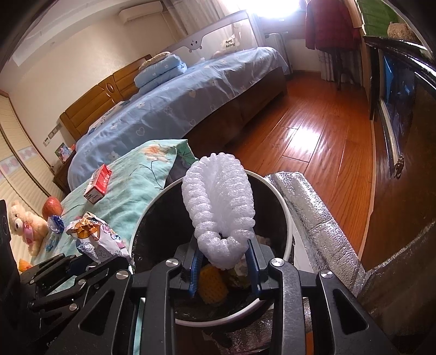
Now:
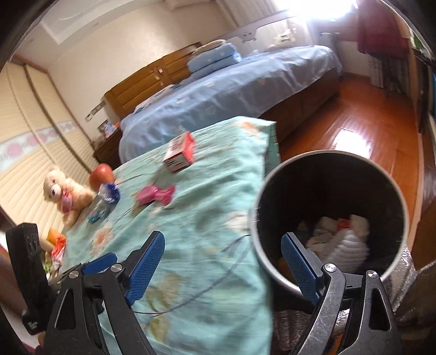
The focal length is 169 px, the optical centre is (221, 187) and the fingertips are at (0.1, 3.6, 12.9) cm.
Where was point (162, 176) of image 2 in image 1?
[87, 207]
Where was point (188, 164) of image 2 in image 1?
[102, 196]
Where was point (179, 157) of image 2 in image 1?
[94, 191]
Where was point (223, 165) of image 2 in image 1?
[120, 196]
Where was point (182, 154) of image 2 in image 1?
[95, 188]
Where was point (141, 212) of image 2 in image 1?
[72, 241]
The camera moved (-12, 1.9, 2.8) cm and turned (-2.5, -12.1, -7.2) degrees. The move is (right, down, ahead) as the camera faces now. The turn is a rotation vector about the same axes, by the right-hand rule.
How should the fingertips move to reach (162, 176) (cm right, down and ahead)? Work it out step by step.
In image 1: (87, 207)
Lens distortion: too large to triangulate
Depth ≈ 32.1 cm
Right of the camera ≈ -11.9 cm
Down from the camera ≈ -2.2 cm
Offset = (right, down, depth) − fingertips = (-11.9, -2.2, 32.1) − (0.1, 3.6, 12.9) = (-12.0, -5.8, 19.2) cm
Between the fingers? no
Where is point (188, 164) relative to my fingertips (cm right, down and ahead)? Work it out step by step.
In image 1: (102, 196)
Lens distortion: too large to triangulate
Depth ≈ 29.9 cm
Right of the camera ≈ -6.0 cm
Down from the camera ≈ -4.1 cm
Offset = (right, down, depth) − fingertips = (-6.0, -4.1, 29.9) − (0.1, 3.6, 12.9) = (-6.1, -7.7, 17.0) cm
Between the fingers? no
